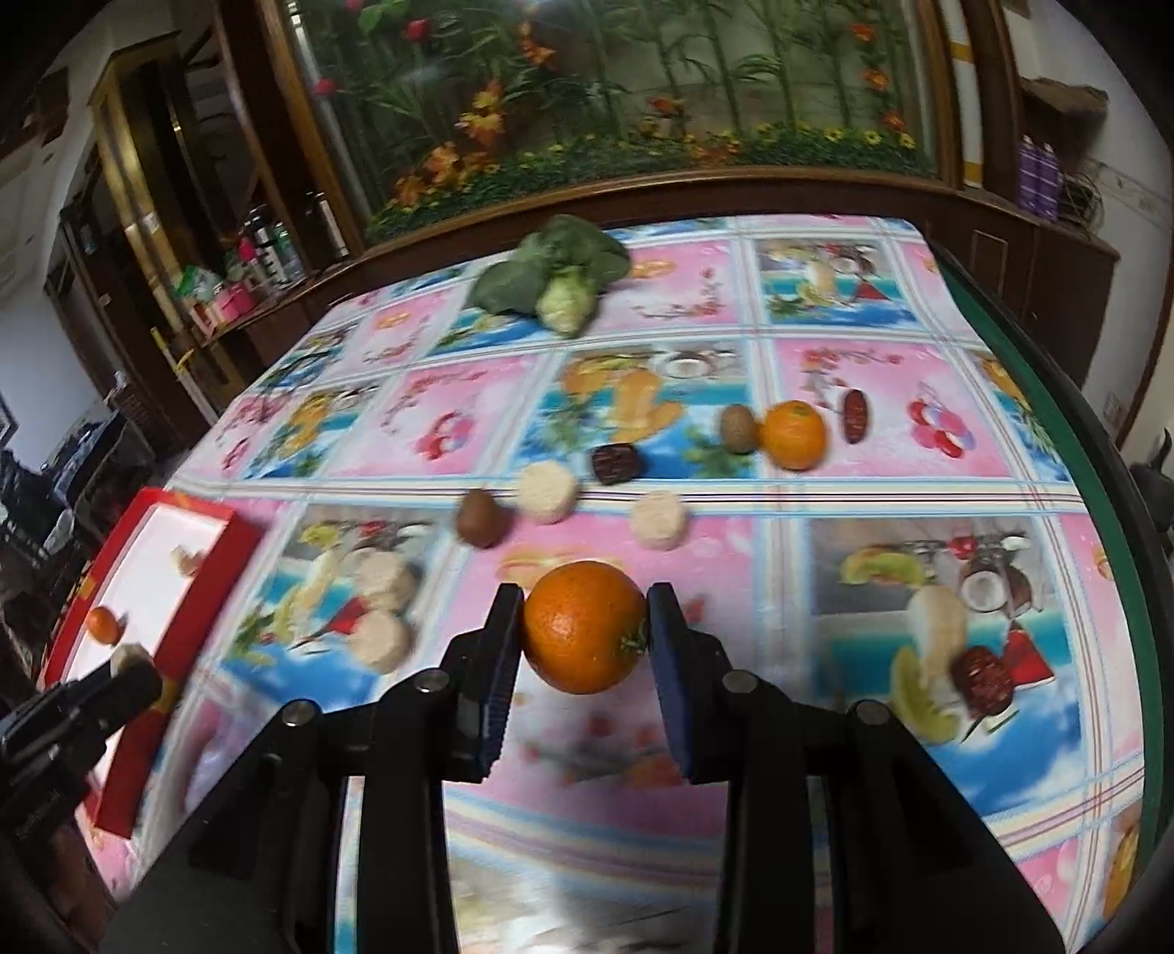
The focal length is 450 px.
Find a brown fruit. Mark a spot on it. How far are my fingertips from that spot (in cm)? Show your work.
Where the fingertips would meet: at (585, 608), depth ≈ 12.9 cm
Brown fruit: at (739, 425), depth ≈ 19.1 cm
Ahead = object depth − fingertip depth = 19.1 − 12.9 = 6.2 cm
Right of the fingertips ≈ 6.9 cm
Down from the fingertips ≈ -6.2 cm
Distance = √(ahead² + right² + down²) = √(6.2² + 6.9² + (-6.2)²) = 11.2 cm
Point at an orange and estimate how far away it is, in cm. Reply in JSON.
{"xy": [792, 435], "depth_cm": 17.4}
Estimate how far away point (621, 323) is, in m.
0.32
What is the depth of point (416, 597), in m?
0.19
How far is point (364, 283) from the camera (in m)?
1.26
